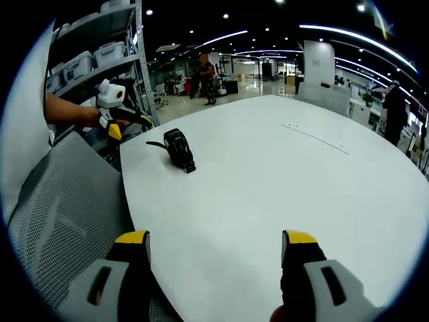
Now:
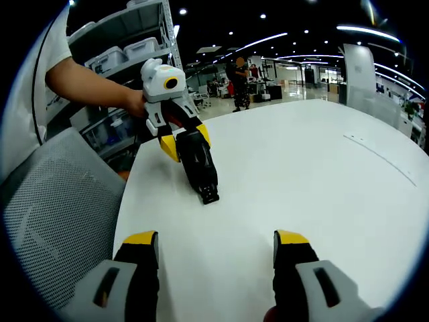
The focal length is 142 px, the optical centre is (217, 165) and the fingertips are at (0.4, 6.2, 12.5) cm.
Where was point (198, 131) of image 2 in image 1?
[178, 131]
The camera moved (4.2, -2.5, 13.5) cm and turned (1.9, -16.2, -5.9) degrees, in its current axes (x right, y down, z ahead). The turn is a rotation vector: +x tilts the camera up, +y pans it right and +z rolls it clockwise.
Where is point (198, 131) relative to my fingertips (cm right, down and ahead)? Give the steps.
Match in image 1: (178, 131)
Lens distortion: small
With the camera's turn undone = (178, 131) rotated by (-1.9, 16.2, 5.9) degrees = (222, 135)
Shift in x = 222 − 198 = 24 px
Pixels from centre = 222 − 217 = 5 px
Depth = (focal length × move right − pixels from centre × move ahead) / shift = (142 × 4.2 − 5 × 13.5) / 24 = (596.4 − 67.5) / 24 = 528.9 / 24 = 22.0 cm
Right of the camera ≈ -3.1 cm
Down from the camera ≈ -5.4 cm
From the fingertips = (right, down, depth) − fingertips = (-3.1, -5.4, 22.0) − (0.4, 6.2, 12.5) = (-3.5, -11.6, 9.5) cm
Between the fingers? no
